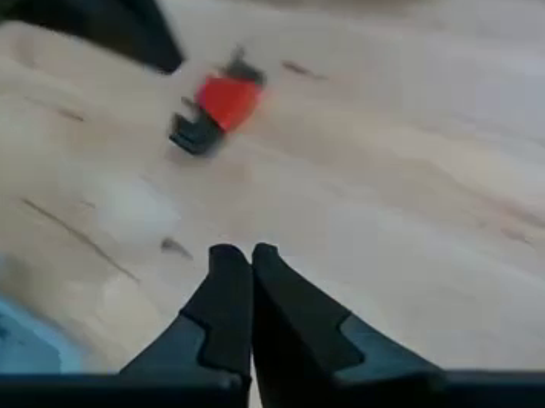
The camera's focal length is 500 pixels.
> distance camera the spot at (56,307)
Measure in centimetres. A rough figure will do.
~28 centimetres
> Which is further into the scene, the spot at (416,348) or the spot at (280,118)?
the spot at (280,118)
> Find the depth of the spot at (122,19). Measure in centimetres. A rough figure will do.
~19 centimetres
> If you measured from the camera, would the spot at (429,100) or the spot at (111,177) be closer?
the spot at (429,100)
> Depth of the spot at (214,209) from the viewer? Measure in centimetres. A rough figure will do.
~26 centimetres
